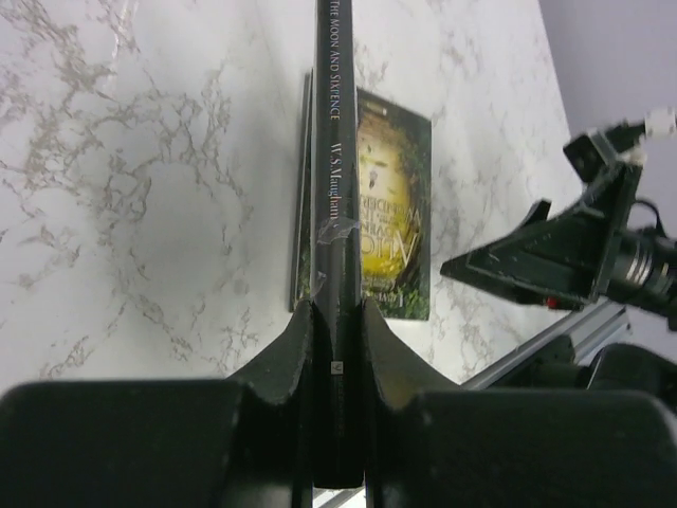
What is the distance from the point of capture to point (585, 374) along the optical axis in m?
0.459

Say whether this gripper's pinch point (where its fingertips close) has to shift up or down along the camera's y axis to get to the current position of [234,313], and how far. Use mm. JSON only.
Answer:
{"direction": "down", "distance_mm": 26}

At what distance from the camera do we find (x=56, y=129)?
0.262 m

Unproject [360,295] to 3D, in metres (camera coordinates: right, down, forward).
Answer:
(0.005, 0.013, 0.138)

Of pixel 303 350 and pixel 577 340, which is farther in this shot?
pixel 577 340

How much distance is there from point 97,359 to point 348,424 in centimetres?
21.3

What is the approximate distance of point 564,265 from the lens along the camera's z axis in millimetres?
278

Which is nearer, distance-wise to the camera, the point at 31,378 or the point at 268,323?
the point at 31,378

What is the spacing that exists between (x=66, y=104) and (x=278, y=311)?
0.672 ft

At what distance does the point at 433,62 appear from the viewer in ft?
1.590

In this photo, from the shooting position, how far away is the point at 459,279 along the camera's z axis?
0.383 m

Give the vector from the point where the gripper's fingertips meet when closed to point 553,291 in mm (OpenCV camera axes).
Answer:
(141, 5, 126)

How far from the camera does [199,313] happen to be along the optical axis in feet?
0.985

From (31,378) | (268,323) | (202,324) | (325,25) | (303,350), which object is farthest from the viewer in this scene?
(268,323)

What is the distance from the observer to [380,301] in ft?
1.246

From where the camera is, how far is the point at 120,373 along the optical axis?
267 millimetres

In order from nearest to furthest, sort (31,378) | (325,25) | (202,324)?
1. (325,25)
2. (31,378)
3. (202,324)

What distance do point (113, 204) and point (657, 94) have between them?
0.719 m

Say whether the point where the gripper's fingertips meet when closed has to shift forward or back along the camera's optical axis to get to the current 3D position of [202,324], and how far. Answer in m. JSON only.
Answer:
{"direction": "forward", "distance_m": 0.152}

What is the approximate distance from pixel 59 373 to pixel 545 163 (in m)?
0.624

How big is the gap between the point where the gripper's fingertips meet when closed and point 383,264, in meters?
0.240

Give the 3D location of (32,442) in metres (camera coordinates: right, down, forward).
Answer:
(-0.024, 0.014, 0.032)

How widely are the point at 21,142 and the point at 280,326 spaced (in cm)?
21.1

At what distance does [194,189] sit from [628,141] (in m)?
0.337

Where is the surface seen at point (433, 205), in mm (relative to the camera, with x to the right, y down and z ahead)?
(97, -55, 456)

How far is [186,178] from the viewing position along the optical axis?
0.306m

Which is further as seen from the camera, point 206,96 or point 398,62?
point 398,62
